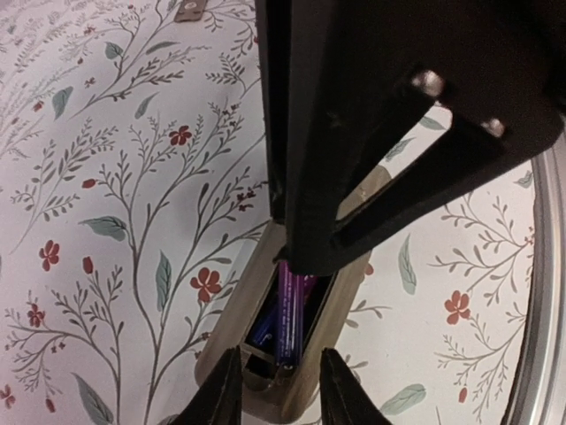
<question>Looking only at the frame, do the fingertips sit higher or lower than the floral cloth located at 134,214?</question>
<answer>lower</answer>
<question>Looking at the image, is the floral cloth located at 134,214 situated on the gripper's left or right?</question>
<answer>left</answer>
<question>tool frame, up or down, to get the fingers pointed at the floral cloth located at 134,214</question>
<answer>up</answer>
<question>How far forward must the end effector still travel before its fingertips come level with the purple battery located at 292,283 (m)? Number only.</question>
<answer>0.025</answer>
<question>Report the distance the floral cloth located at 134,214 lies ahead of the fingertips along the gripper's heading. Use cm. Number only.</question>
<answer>7.0</answer>
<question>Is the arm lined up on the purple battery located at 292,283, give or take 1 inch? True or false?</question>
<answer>true</answer>
